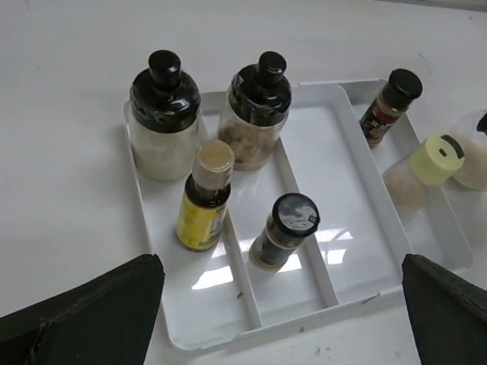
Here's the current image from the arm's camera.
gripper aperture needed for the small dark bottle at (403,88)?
3.5 cm
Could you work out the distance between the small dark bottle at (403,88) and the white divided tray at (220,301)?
29.6 cm
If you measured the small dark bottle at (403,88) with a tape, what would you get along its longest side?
9.2 cm
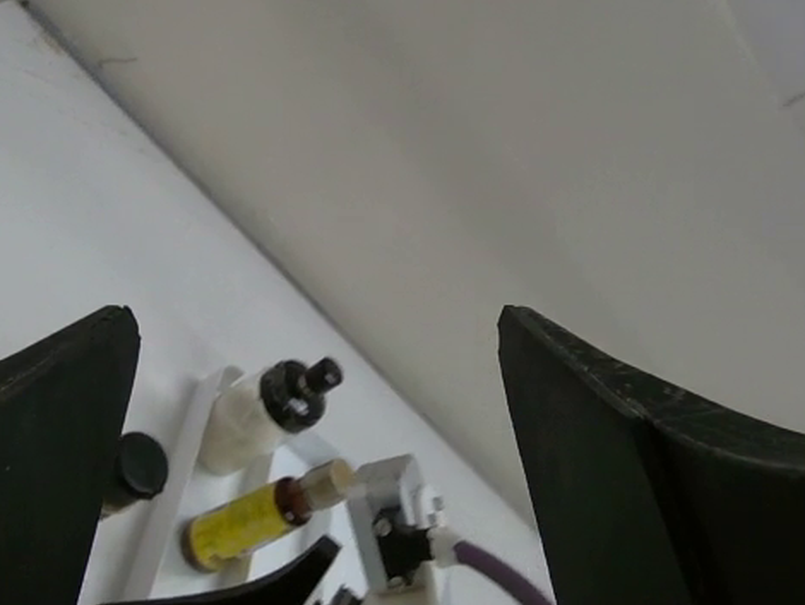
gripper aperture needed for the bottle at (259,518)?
3.5 cm
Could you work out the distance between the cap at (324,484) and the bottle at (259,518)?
5.9 cm
